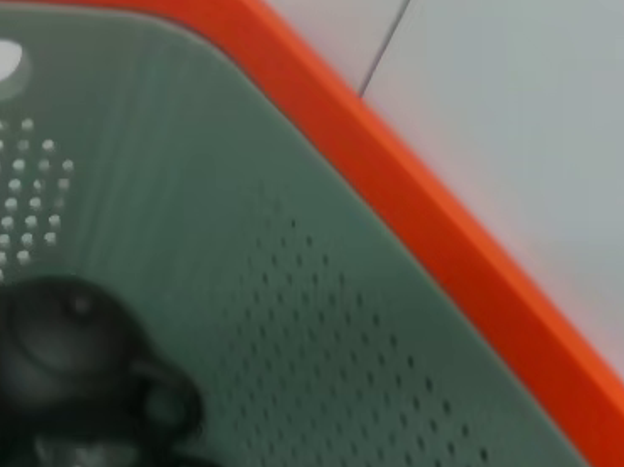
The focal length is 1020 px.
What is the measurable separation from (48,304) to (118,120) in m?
0.083

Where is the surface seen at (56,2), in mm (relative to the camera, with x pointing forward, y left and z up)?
(375, 93, 84)

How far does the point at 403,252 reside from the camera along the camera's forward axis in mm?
349

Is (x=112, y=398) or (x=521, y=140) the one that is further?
(x=112, y=398)

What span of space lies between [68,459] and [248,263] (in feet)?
0.339

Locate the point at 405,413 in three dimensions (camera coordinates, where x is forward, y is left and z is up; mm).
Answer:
(363, -33, -65)

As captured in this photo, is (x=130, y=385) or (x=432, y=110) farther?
(x=130, y=385)

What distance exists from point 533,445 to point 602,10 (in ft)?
0.442

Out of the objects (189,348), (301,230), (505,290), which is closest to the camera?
(505,290)

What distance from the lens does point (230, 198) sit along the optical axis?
41.3cm

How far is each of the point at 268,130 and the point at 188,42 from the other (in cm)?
4.9

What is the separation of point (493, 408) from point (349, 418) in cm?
7.2

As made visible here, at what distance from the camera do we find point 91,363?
423mm

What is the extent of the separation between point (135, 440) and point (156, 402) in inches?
2.20

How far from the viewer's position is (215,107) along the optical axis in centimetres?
40.4

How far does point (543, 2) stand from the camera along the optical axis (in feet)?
1.048

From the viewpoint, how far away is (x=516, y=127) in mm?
334

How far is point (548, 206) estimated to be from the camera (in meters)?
0.330

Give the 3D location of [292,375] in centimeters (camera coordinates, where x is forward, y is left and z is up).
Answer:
(40.7, 0.8, -5.7)

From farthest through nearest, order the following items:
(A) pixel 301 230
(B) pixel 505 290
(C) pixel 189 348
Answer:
(C) pixel 189 348 > (A) pixel 301 230 > (B) pixel 505 290

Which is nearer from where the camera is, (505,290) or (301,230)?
(505,290)

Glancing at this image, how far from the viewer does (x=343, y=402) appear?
38.8cm

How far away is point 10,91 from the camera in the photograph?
39.4 cm
